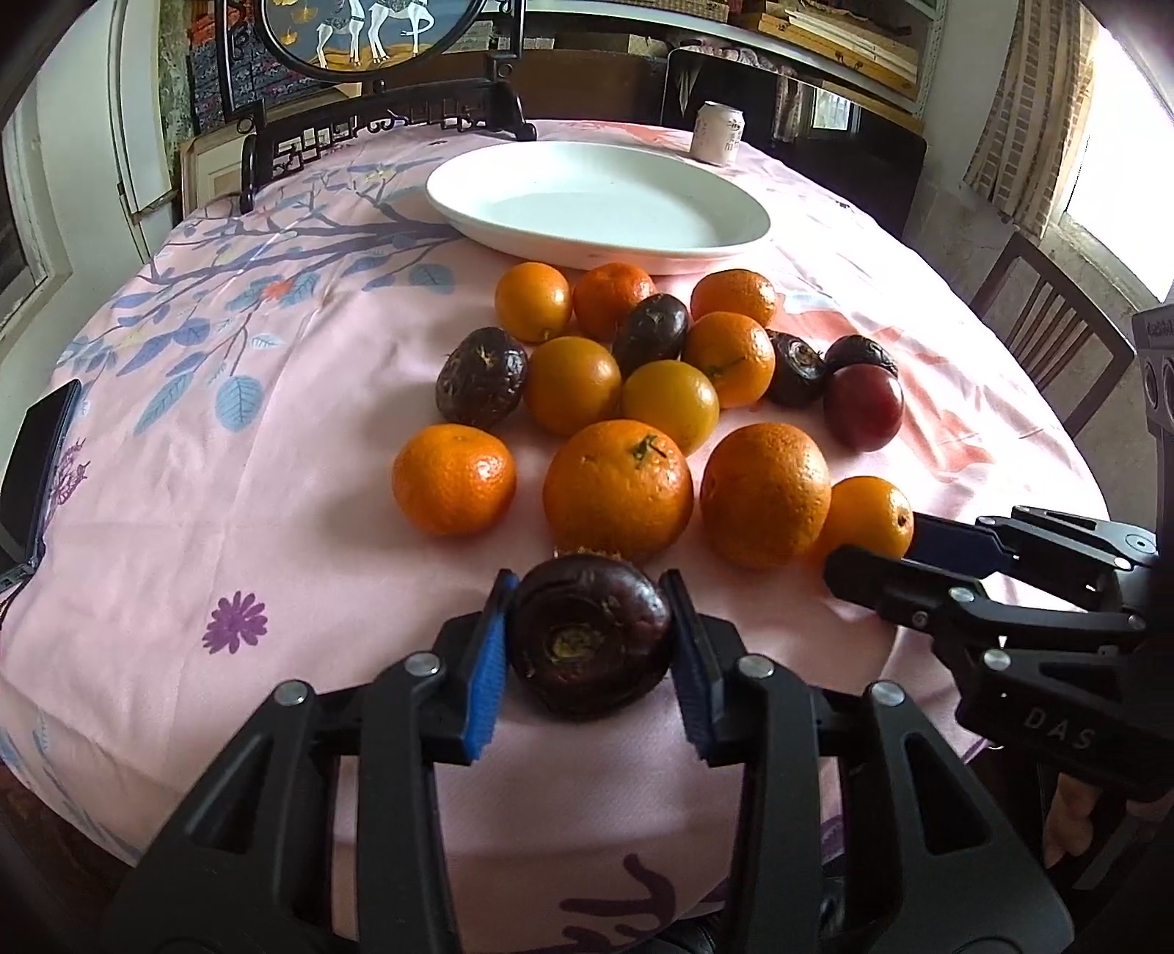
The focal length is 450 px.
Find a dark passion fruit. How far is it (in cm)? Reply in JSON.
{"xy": [588, 647], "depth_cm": 9.4}
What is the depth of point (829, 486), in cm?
12.2
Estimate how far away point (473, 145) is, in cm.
44.3
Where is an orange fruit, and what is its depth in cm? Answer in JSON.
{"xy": [768, 481], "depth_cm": 11.8}
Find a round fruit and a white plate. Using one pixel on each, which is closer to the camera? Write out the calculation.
Round fruit: at (617, 492), depth ≈ 11.9 cm
White plate: at (560, 203), depth ≈ 30.9 cm
Depths: 11.9 < 30.9
Closer: round fruit
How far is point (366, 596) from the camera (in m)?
0.120
